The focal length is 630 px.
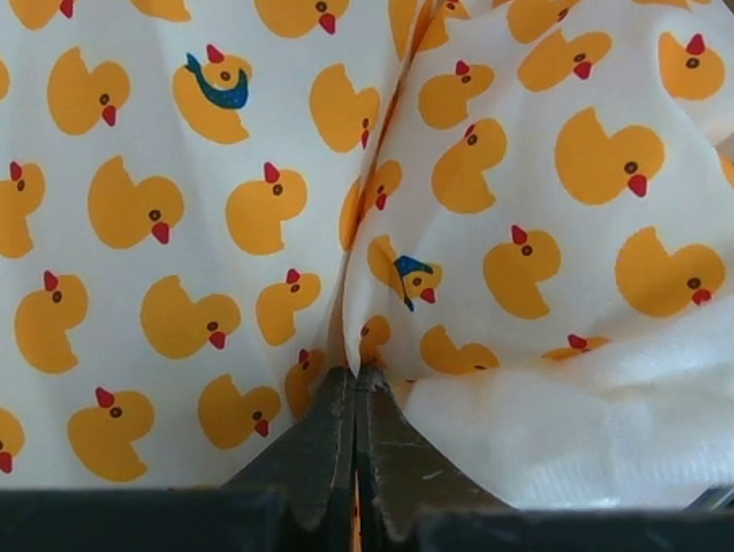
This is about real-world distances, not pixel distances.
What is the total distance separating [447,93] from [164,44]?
0.178 ft

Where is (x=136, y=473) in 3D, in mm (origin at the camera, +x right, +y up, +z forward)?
(-42, -36, 112)

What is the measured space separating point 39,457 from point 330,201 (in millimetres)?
70

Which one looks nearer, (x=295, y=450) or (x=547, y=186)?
(x=295, y=450)

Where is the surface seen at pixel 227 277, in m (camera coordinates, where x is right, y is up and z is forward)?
(-0.026, 0.000, 0.116)

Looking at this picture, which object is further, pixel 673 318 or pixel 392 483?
pixel 673 318

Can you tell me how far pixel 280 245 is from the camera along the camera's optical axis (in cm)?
12.0

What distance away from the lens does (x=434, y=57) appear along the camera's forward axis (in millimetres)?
132

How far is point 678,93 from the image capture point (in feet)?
0.39

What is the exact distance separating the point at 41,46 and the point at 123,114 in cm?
1.9

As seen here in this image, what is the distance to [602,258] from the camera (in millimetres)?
116

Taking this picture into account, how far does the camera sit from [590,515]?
0.03 metres

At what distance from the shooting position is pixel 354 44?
0.12 m

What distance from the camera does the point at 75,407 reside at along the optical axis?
109mm

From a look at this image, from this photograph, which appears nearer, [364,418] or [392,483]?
[392,483]

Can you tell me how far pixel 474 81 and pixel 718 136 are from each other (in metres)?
0.05

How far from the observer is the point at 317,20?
11.7 cm

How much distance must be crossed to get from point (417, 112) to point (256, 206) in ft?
0.13

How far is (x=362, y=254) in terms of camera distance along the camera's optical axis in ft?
0.42

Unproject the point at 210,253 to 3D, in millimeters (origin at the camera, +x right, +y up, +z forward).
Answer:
(-28, 4, 114)

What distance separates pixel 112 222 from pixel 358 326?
52 mm
